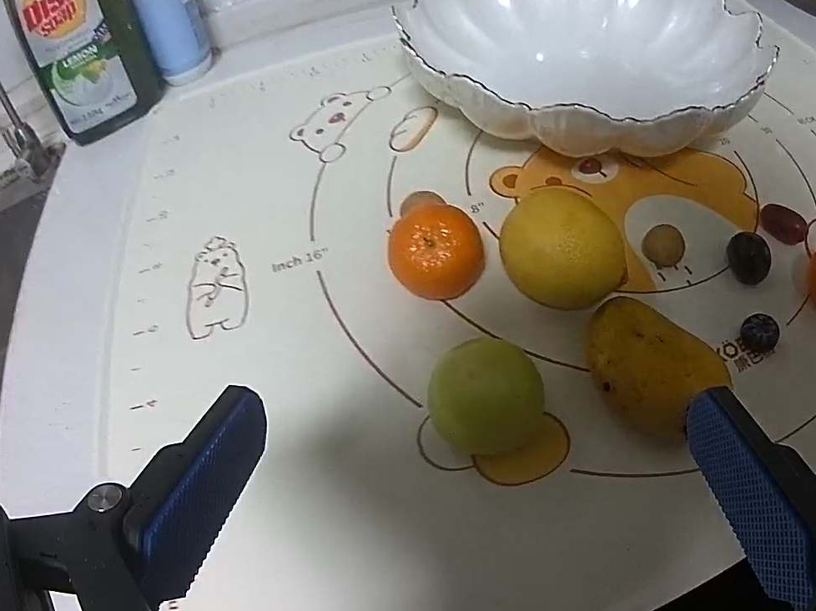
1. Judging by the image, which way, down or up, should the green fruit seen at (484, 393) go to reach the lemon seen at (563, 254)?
up
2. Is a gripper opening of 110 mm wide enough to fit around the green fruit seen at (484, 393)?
yes
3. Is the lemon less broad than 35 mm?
no
